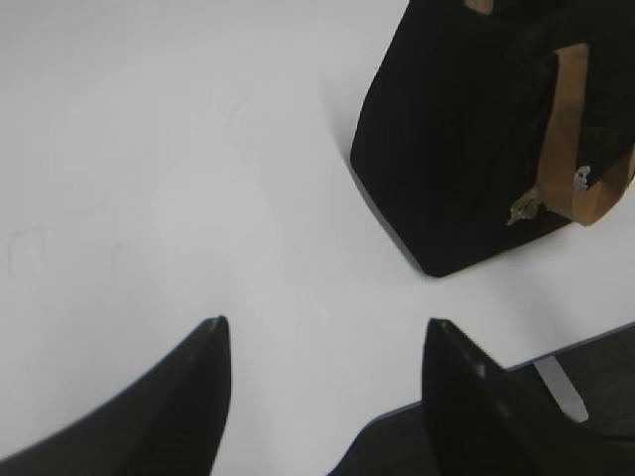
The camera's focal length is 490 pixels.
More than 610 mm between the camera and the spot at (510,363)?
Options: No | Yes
No
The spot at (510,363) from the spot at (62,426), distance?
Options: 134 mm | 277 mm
277 mm
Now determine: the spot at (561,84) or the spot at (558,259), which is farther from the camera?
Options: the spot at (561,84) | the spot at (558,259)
the spot at (558,259)
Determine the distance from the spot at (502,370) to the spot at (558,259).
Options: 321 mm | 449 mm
321 mm
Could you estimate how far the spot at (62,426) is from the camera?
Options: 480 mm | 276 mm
276 mm
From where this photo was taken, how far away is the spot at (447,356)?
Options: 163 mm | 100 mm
100 mm
